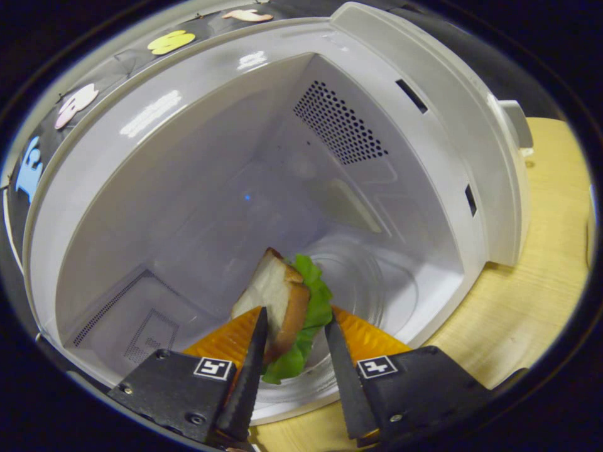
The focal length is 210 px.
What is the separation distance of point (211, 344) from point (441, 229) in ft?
0.52

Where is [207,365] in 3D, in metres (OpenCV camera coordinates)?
(-0.034, 0.060, 0.051)

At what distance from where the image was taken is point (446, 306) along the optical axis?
0.11 m

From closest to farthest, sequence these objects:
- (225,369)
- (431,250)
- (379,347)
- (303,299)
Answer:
(225,369) < (379,347) < (303,299) < (431,250)

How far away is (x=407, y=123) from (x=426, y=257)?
5.13 inches

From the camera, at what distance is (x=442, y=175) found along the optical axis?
3.64 inches

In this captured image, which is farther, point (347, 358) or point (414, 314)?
point (414, 314)

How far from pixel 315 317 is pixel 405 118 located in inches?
5.36

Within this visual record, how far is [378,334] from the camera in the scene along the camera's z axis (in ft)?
0.28

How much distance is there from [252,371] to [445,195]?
143 mm

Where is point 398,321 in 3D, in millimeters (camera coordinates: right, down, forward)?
(81, 87, 132)

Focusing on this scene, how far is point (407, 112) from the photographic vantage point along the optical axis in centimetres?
7.7

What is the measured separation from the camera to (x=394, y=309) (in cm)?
14.7

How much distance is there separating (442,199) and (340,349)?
0.11 m

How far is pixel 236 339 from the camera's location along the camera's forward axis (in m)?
0.08

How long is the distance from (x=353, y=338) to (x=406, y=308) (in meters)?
0.08

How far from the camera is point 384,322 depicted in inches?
5.63

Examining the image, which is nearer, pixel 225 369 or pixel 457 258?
pixel 225 369

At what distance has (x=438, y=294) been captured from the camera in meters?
0.12

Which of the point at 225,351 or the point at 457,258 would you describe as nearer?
the point at 225,351

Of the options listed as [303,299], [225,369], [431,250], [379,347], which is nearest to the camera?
[225,369]

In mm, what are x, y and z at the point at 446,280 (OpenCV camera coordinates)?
(120, 50, 127)

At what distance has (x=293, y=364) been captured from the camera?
0.09 metres
